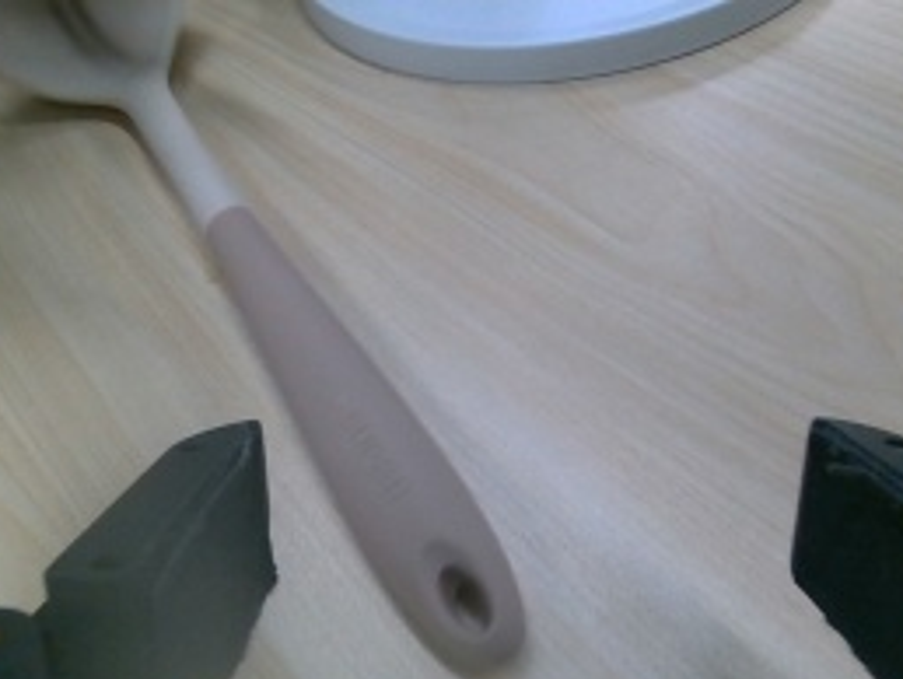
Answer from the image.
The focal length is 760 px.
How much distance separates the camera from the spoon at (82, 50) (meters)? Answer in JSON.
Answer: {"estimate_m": 0.252}
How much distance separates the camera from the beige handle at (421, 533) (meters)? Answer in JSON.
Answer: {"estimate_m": 0.149}
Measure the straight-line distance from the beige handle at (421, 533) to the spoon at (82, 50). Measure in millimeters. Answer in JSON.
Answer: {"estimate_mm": 214}
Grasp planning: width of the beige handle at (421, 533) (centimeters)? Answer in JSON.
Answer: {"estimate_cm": 2.3}
